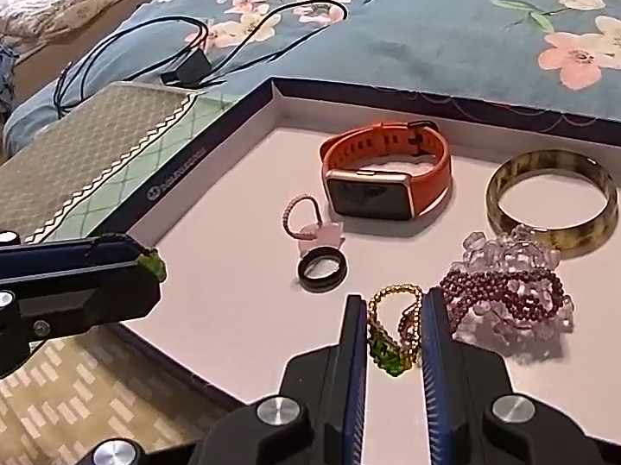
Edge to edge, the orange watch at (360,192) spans 61 mm.
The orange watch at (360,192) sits 250 mm from the camera.
